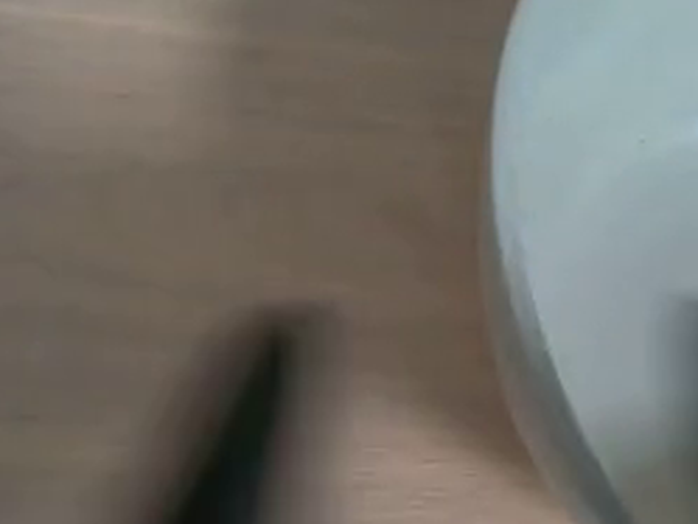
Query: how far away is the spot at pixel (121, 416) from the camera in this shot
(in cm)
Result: about 15.0 centimetres
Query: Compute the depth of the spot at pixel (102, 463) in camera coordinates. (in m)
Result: about 0.147 metres
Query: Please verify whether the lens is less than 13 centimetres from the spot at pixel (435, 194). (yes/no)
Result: no
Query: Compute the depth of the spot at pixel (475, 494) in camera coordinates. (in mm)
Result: about 151 millimetres
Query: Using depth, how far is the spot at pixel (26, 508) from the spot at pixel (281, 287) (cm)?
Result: about 5.4 centimetres
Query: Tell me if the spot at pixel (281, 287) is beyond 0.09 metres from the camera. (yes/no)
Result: yes
